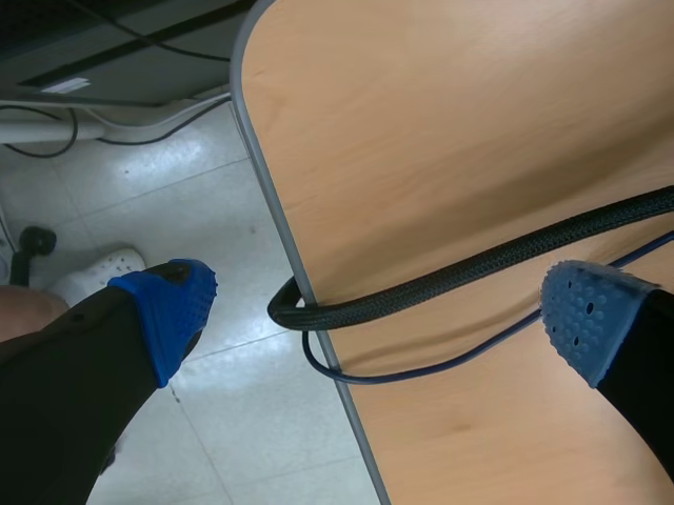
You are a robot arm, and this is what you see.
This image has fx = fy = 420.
In this image, the depth of the wooden desk located at (474, 159) is roughly 240 mm.
The difference in camera distance, the spot at (280, 379) minus the spot at (312, 147), is 867 mm.
The distance between the camera and the spot at (333, 293) comes out to 267 mm.
Between the wooden desk located at (474, 159) and the spot at (434, 436), the distance is 194 mm.
The z-distance from the camera to the spot at (538, 329) is 270 mm.
The estimated distance from the spot at (538, 329) to the spot at (333, 293) is 137 mm.
Between the spot at (203, 192) and the spot at (434, 436), the lens is nearest to the spot at (434, 436).
Along the camera's viewing axis, the spot at (477, 327) is 271 mm out.
